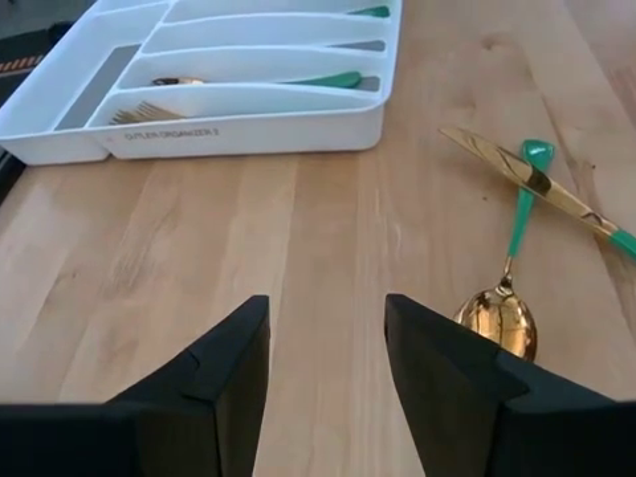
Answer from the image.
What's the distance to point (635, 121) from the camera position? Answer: ~30.7 centimetres
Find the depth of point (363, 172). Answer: ~32.7 centimetres
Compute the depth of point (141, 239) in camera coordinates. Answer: ~33.0 centimetres
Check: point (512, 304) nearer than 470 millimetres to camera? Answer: yes
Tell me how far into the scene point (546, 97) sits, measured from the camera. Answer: ~33.8 centimetres
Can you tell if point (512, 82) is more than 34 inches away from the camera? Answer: no
